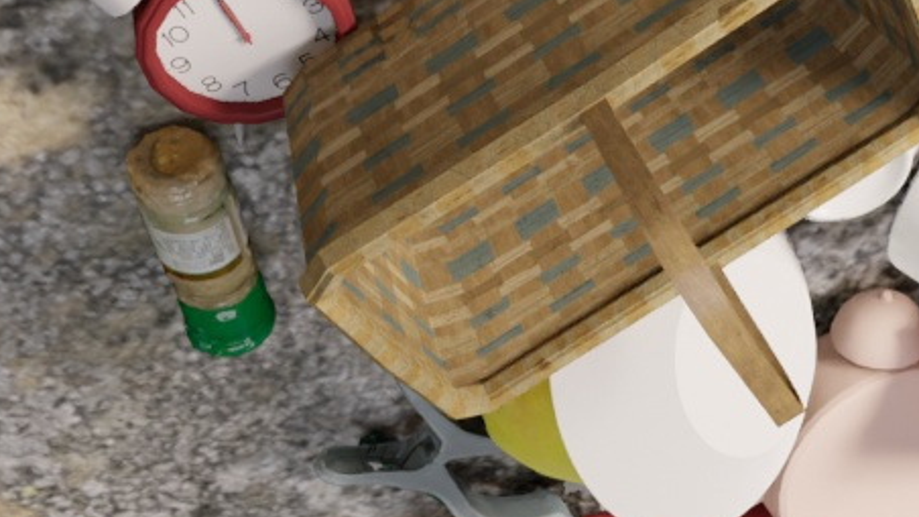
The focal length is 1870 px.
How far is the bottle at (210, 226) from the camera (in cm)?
80.5
